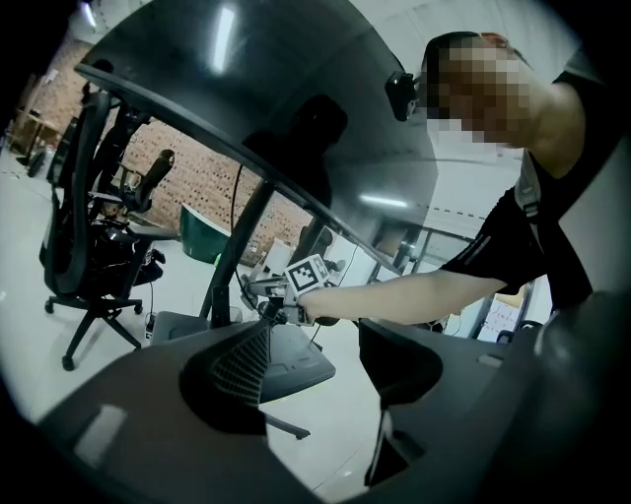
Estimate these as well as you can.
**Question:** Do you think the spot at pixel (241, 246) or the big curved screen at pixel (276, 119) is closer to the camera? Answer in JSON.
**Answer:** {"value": "big curved screen"}

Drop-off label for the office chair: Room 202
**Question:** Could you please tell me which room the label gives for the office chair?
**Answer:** Room 202

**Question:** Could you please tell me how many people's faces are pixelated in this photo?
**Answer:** One

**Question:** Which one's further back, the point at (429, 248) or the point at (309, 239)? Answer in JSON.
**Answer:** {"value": "point at (429, 248)"}

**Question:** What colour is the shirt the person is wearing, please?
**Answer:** Black

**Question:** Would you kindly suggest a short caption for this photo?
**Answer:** Fisheye view of a person reaching out in a workspace

